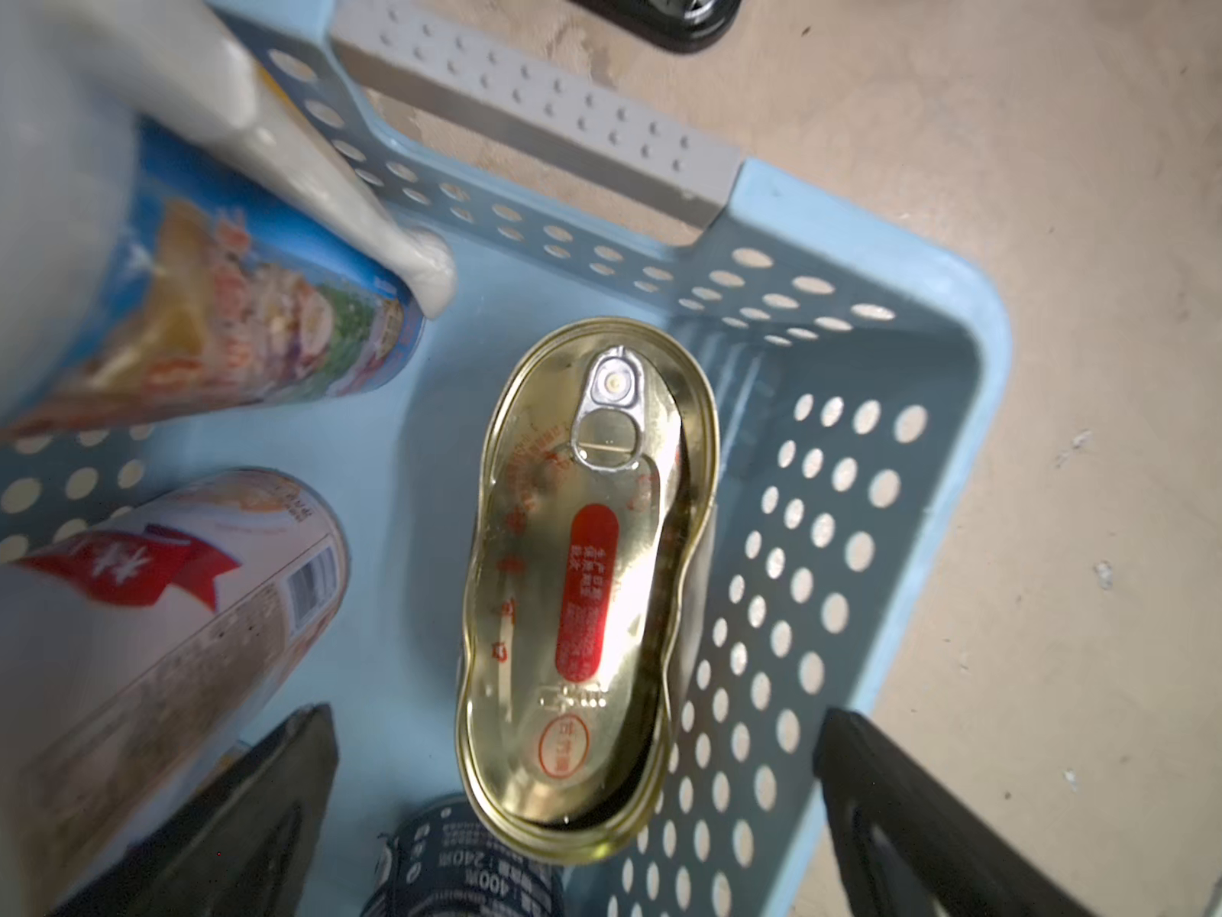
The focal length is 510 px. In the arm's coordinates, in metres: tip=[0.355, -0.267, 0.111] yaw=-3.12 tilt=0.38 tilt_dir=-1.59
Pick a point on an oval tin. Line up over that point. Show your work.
Oval tin: at (587, 588)
Spot straight below the gripper: (585, 649)
Error right in the picture ~ 0.000 m
Error up in the picture ~ 0.015 m
Picture right, in the arm's axes = (cos(yaw), sin(yaw)) = (cos(-3.12), sin(-3.12)) = (-1.000, -0.022)
Picture up, in the arm's axes = (-sin(yaw), cos(yaw)) = (0.022, -1.000)
Move = error right * picture right + error up * picture up = 0.000 * (-1.000, -0.022) + 0.015 * (0.022, -1.000) = (0.000, -0.015) m
Target = tip + move = (0.355, -0.267) + (0.000, -0.015) = (0.355, -0.282) m
Length of the move = sqrt(0.000**2 + (-0.015)**2) = 0.015 m
Lined up before moving (within 0.02 m)? 0.015 < 0.02, so yes
